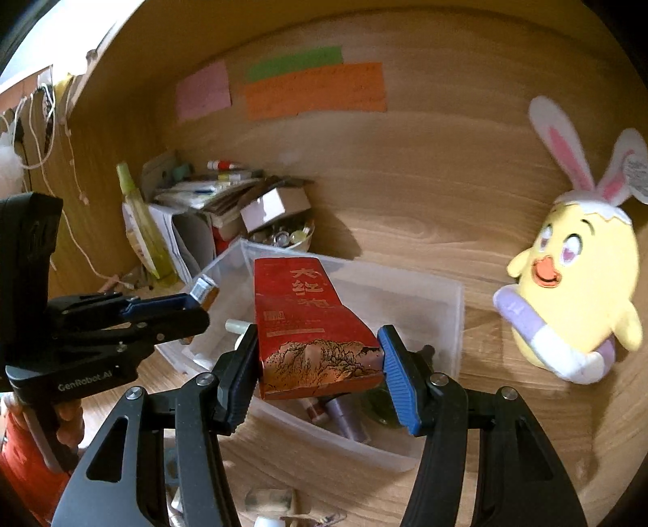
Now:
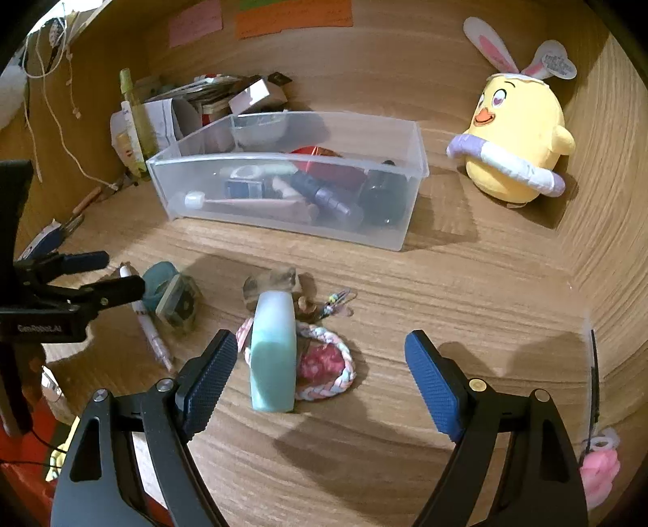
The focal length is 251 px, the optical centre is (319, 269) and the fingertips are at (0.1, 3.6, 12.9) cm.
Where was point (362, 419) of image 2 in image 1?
out of view
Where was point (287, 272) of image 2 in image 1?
[284, 495]
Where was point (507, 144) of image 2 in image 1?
[565, 326]
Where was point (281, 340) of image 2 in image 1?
out of view
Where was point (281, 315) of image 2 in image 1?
out of view
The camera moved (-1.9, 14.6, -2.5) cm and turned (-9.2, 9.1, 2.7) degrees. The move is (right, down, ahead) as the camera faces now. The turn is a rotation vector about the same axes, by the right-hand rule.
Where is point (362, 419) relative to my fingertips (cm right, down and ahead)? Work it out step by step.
Match in image 1: out of view, so can't triangulate
Depth by eye ≈ 11.4 cm
Right of the camera ≈ 2.3 cm
Down from the camera ≈ 7.9 cm
From the fingertips = (right, down, depth) - fingertips = (2.3, 7.9, 11.4) - (0.1, 3.6, 12.9) = (2.2, 4.3, -1.5) cm
Is that point where the fingertips would close? no
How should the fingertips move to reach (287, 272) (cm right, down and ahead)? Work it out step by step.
Match in image 1: (284, 495)
Lens distortion: too large to triangulate
Depth by eye ≈ 17.4 cm
Right of the camera = (x - centre x) × depth / focal length = (287 - 319) × 17.4 / 251 = -2.2 cm
Down from the camera = (y - centre y) × depth / focal length = (272 - 269) × 17.4 / 251 = 0.2 cm
From the fingertips = (right, down, depth) - fingertips = (-2.2, 0.2, 17.4) - (0.1, 3.6, 12.9) = (-2.3, -3.4, 4.5) cm
Is that point where the fingertips would close? no
